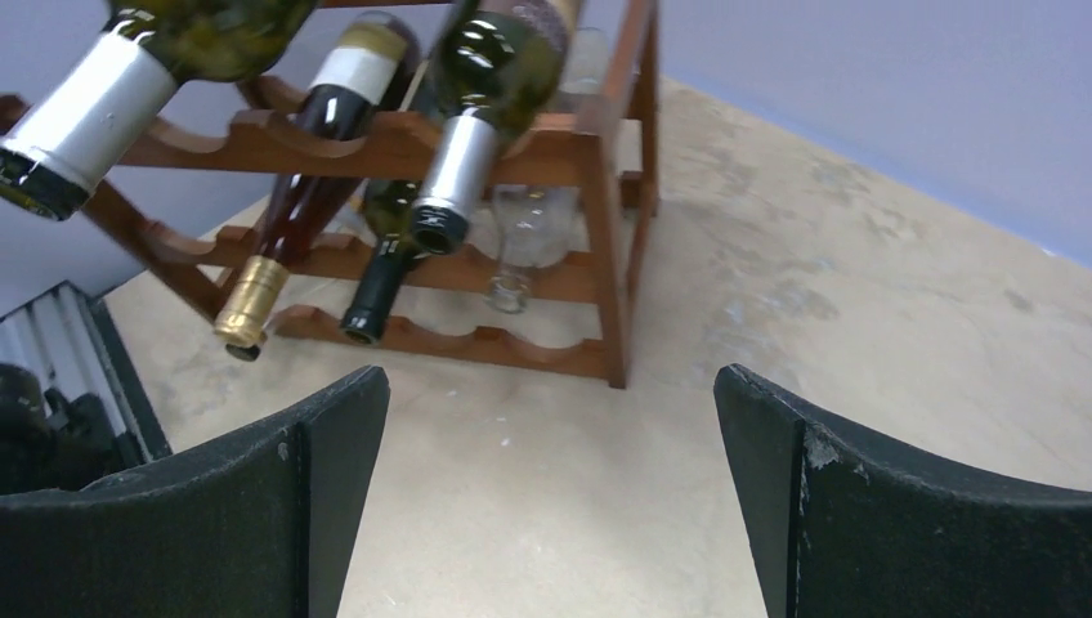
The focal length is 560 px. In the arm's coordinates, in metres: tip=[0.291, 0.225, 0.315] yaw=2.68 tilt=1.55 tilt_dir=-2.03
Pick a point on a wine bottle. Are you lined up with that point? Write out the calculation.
Wine bottle: pixel (169, 41)
Spot straight below the gripper: (622, 600)
Offset right in the picture ≈ -0.146 m
Offset up in the picture ≈ 0.142 m
Picture right, in the arm's axes = (cos(yaw), sin(yaw)) = (cos(2.68), sin(2.68)) = (-0.895, 0.445)
Picture up, in the arm's axes = (-sin(yaw), cos(yaw)) = (-0.445, -0.895)
Move = offset right · picture right + offset up · picture up = -0.146 · (-0.895, 0.445) + 0.142 · (-0.445, -0.895) = (0.067, -0.192) m
New position = tip + move = (0.291, 0.225) + (0.067, -0.192) = (0.358, 0.033) m
Length of the move = √(0.067² + (-0.192)²) = 0.203 m
Lined up (within 0.02 m)? 0.203 ≥ 0.02, so no
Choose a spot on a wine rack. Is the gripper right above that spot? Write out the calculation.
Wine rack: pixel (563, 155)
Spot straight below the gripper: (622, 600)
Offset right in the picture ≈ -0.002 m
Offset up in the picture ≈ 0.162 m
Picture right, in the arm's axes = (cos(yaw), sin(yaw)) = (cos(2.68), sin(2.68)) = (-0.895, 0.445)
Picture up, in the arm's axes = (-sin(yaw), cos(yaw)) = (-0.445, -0.895)
Move = offset right · picture right + offset up · picture up = -0.002 · (-0.895, 0.445) + 0.162 · (-0.445, -0.895) = (-0.070, -0.146) m
New position = tip + move = (0.291, 0.225) + (-0.070, -0.146) = (0.221, 0.079) m
Length of the move = √((-0.070)² + (-0.146)²) = 0.162 m
Lined up (within 0.02 m)? 0.162 ≥ 0.02, so no
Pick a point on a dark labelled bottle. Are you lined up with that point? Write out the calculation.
Dark labelled bottle: pixel (502, 45)
Spot straight below the gripper: (622, 600)
Offset right in the picture ≈ -0.028 m
Offset up in the picture ≈ 0.208 m
Picture right, in the arm's axes = (cos(yaw), sin(yaw)) = (cos(2.68), sin(2.68)) = (-0.895, 0.445)
Picture up, in the arm's axes = (-sin(yaw), cos(yaw)) = (-0.445, -0.895)
Move = offset right · picture right + offset up · picture up = -0.028 · (-0.895, 0.445) + 0.208 · (-0.445, -0.895) = (-0.068, -0.199) m
New position = tip + move = (0.291, 0.225) + (-0.068, -0.199) = (0.223, 0.026) m
Length of the move = √((-0.068)² + (-0.199)²) = 0.210 m
Lined up (within 0.02 m)? 0.210 ≥ 0.02, so no
